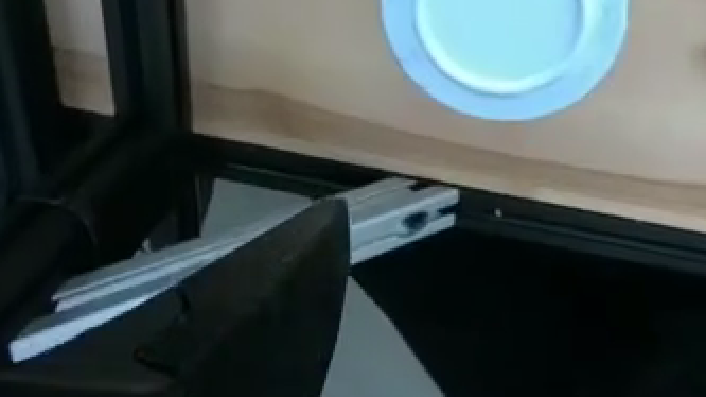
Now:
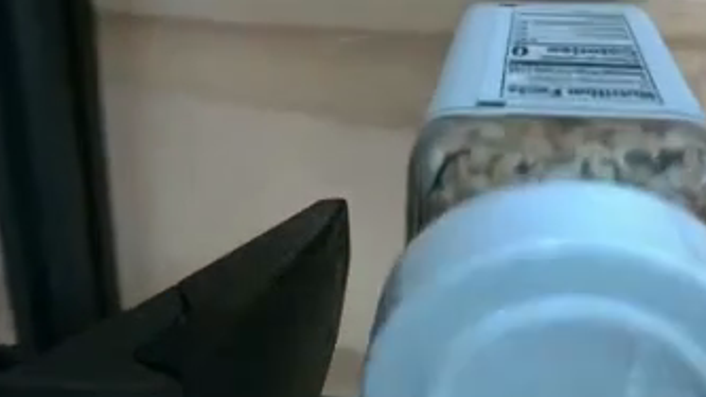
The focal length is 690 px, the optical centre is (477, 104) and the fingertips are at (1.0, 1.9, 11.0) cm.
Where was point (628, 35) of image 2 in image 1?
out of view
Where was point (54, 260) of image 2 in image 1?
[144, 29]
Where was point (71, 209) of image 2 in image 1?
out of view
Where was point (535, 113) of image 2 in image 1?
out of view
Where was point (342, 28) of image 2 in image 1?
out of view
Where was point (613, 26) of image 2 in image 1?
out of view
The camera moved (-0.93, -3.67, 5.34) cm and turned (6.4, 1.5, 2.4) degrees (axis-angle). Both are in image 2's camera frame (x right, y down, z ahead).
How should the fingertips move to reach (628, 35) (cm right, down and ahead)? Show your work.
Same point in image 1: out of view, so can't triangulate
Depth by eye: about 12.9 cm
Right of the camera = (x - centre x) * depth / focal length = (628 - 477) * 12.9 / 690 = 2.8 cm
Down from the camera = (y - centre y) * depth / focal length = (35 - 104) * 12.9 / 690 = -1.3 cm
Offset = (right, down, depth) - fingertips = (2.8, -1.3, 12.9) - (1.0, 1.9, 11.0) = (1.8, -3.2, 1.9) cm
If I closed now, would that point be between the fingertips? no
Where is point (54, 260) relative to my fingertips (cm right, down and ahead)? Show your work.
Same point in image 1: (144, 29)
Lens distortion: small
Corrected for the turn = (144, 29) rotated by (-6.4, -1.5, -2.4) degrees = (122, 120)
Disparity in y = 120 - 260 = -140 px
Pixels from centre = 120 - 104 = 16 px
Depth = (focal length * move down - pixels from centre * move ahead) / disparity = (690 * (-3.67) - 16 * 5.34) / (-140) = (-2532.3 - 85.44) / (-140) = -2617.74 / (-140) = 18.7 cm
Right of the camera: about -11.6 cm
Down from the camera: about 4.3 cm
Offset = (right, down, depth) - fingertips = (-11.6, 4.3, 18.7) - (1.0, 1.9, 11.0) = (-12.6, 2.4, 7.7) cm
If I closed now, would that point be between the fingertips? no
